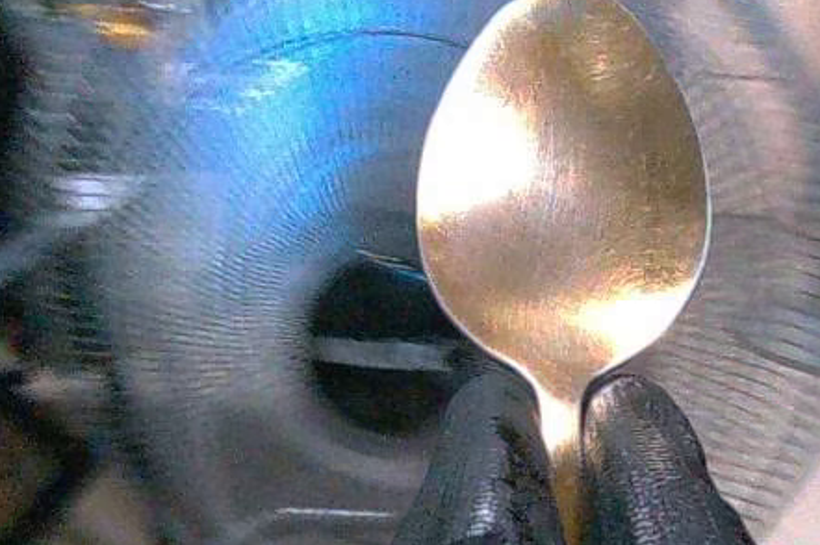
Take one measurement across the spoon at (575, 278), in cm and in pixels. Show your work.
True span ≈ 4.1 cm
Endpoints: (418, 216), (674, 317)
Span in pixels = √((674 - 418)² + (317 - 216)²) = 275 px
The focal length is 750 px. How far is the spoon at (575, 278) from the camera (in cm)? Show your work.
Distance = focal length · true span / span in pixels = 750 · 4.1 / 275 = 11.2 cm
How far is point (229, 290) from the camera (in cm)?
40.8
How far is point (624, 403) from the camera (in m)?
0.091
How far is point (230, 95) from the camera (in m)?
0.375
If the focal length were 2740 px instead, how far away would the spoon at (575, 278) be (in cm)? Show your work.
Distance = focal length · true span / span in pixels = 2740 · 4.1 / 275 = 40.9 cm
